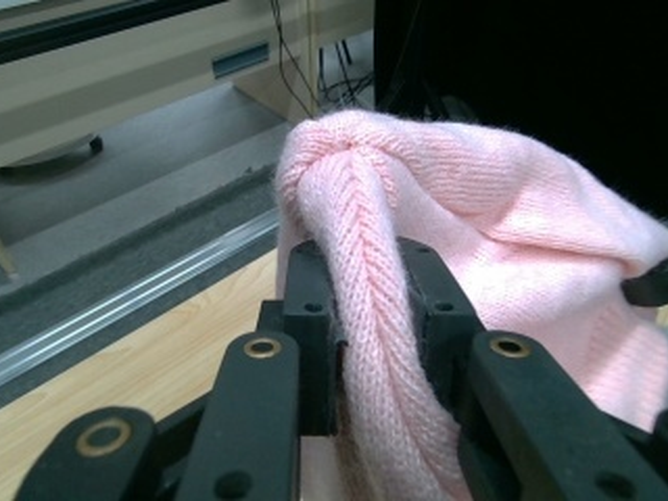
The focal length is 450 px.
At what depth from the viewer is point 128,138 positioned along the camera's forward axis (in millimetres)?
1771

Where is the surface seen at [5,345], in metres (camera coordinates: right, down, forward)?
(-0.853, 0.247, 1.129)

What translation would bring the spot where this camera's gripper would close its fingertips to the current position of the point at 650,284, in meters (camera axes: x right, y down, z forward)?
(0.131, 0.007, 0.086)

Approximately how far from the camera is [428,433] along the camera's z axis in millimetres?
77

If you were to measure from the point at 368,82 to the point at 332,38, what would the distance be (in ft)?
1.406

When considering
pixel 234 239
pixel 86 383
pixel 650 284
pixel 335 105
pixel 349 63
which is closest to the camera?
pixel 650 284

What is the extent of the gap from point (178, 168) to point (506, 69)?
115.7 cm

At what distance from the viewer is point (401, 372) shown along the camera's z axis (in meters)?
0.078

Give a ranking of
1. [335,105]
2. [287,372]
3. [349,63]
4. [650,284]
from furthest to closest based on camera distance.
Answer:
[349,63]
[335,105]
[650,284]
[287,372]

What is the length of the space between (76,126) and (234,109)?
0.821 m

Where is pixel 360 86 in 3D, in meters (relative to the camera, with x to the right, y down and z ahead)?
(0.115, -0.731, 2.027)

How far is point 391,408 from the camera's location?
0.077 metres

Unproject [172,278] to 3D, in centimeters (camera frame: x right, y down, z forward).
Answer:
(-46.7, 8.1, 128.5)

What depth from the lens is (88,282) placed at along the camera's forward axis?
1.270m

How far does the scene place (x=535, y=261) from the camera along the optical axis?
15.5cm

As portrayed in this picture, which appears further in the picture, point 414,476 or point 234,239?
point 234,239

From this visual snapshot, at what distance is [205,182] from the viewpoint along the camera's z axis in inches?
62.21

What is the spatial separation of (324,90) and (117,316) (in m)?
1.275

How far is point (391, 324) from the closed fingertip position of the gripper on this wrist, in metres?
0.034

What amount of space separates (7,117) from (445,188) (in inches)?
51.66

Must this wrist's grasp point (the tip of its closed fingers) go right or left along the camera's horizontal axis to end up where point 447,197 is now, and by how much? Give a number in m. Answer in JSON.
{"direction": "right", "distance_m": 0.028}

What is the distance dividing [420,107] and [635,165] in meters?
0.669

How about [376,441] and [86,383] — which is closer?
[376,441]

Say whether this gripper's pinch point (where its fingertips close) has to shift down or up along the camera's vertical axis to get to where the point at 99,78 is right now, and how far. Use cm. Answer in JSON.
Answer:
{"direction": "up", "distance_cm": 46.8}

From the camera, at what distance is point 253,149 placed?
5.648 ft

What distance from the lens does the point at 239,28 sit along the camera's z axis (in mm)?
1372

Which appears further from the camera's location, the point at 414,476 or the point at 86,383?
the point at 86,383
